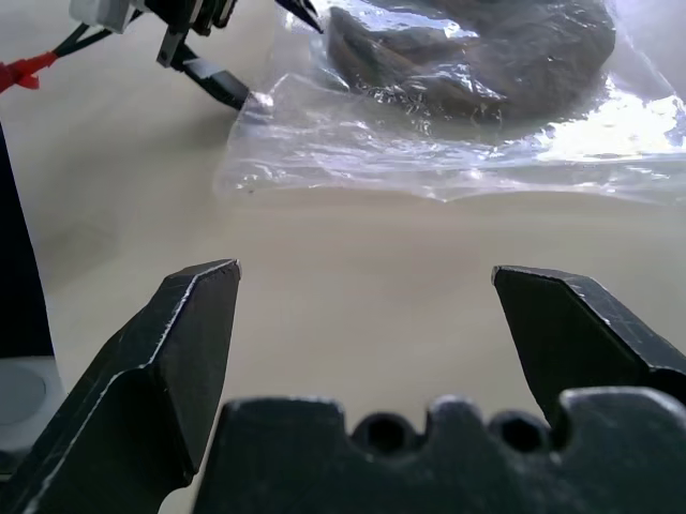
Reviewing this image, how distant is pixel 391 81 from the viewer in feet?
0.920

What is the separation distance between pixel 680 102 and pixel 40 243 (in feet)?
1.321

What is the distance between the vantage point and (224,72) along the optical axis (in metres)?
0.301

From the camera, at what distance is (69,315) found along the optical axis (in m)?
0.235

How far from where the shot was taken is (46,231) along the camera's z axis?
0.272m

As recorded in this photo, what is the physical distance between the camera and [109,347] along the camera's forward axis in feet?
0.203

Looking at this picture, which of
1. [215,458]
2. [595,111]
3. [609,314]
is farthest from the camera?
[595,111]

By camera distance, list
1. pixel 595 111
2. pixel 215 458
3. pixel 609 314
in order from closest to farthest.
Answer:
pixel 215 458, pixel 609 314, pixel 595 111

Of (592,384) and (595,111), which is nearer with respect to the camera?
(592,384)

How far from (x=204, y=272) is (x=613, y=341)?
70 mm

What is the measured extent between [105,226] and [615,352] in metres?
0.283

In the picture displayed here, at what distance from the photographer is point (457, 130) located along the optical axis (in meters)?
0.257

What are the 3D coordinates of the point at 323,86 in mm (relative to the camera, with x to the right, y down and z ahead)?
(-10, -121, 299)

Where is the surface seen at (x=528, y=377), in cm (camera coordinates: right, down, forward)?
(3.9, 2.5, 8.6)

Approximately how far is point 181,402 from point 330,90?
0.271 m

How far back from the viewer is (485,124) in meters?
0.256

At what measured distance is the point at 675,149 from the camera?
0.758 ft

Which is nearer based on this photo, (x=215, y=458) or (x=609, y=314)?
(x=215, y=458)

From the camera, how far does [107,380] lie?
56mm

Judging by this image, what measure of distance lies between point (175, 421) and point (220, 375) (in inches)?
0.79

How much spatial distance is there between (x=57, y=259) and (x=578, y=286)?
28.3 cm

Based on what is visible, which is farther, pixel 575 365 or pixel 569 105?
pixel 569 105

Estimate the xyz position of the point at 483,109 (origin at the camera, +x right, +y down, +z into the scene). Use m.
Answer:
(0.090, -0.090, 0.259)
